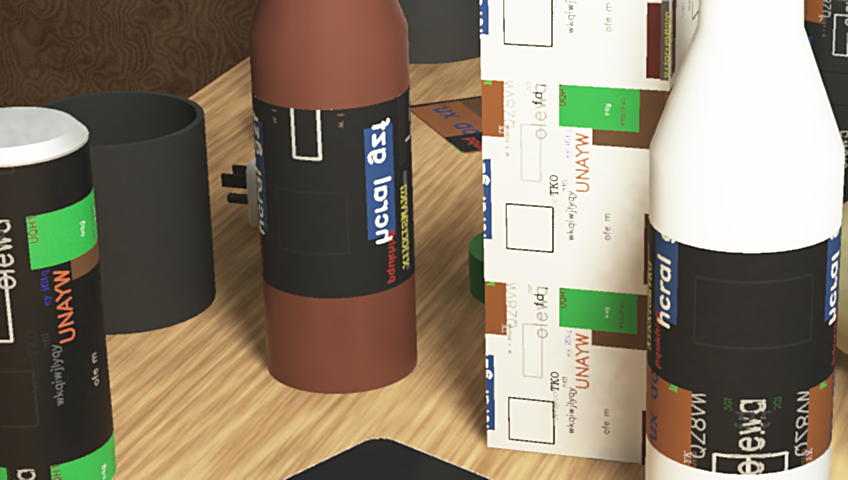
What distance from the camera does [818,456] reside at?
0.692 metres

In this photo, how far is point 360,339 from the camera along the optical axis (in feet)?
2.736

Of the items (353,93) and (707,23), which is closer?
(707,23)

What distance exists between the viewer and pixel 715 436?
0.681 metres

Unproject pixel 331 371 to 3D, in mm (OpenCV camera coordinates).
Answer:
(-36, 51, 837)

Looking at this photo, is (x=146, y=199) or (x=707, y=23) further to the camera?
(x=146, y=199)

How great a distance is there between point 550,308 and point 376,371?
101mm

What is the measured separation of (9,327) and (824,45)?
35.3 cm

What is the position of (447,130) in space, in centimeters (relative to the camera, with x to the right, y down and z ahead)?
(1.2, -5.7, 113.8)

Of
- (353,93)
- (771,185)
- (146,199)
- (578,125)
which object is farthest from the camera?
(146,199)

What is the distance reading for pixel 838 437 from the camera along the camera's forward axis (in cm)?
79.5

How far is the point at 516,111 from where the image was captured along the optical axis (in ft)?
2.440

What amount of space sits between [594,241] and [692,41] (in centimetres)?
11.0

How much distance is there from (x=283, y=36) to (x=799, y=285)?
229 mm

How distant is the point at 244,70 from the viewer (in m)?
1.253

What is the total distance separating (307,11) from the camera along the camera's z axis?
0.791 m

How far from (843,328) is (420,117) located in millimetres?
385

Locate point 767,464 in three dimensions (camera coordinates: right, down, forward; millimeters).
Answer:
(108, 70, 682)

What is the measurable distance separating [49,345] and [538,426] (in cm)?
17.8

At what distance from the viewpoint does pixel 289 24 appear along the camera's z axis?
794 mm

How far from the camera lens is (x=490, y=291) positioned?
30.35 inches

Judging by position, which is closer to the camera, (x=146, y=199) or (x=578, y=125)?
(x=578, y=125)

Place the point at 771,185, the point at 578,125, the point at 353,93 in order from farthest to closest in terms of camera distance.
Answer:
1. the point at 353,93
2. the point at 578,125
3. the point at 771,185
